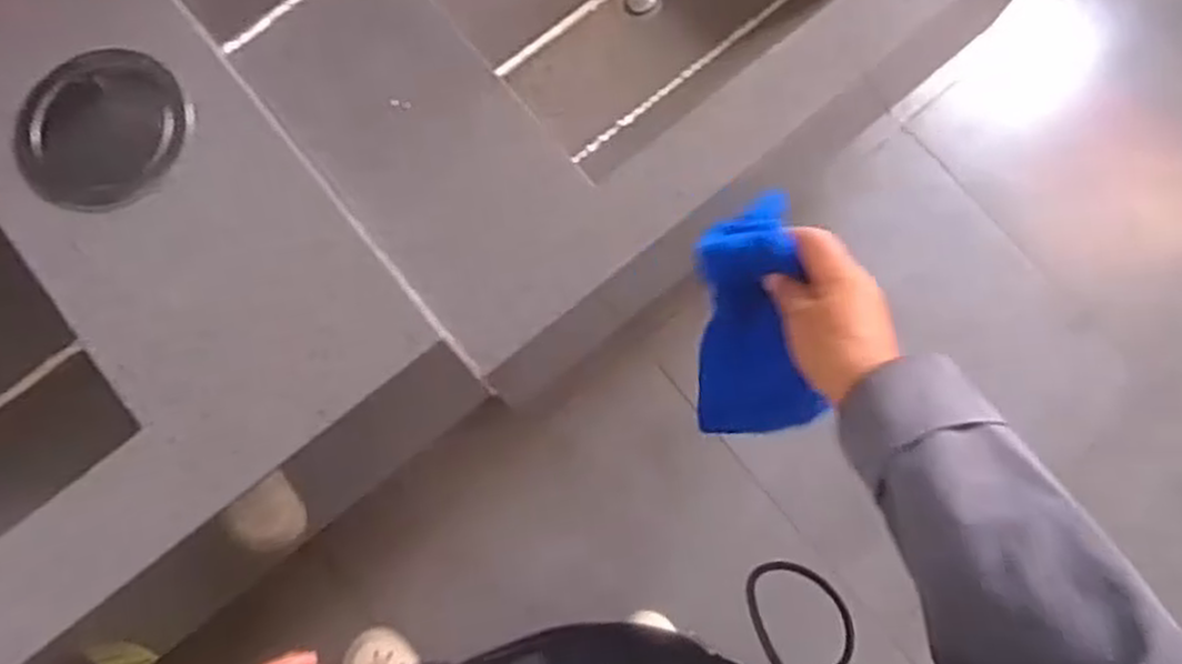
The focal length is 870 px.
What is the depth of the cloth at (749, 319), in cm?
61.2
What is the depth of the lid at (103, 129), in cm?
65.1
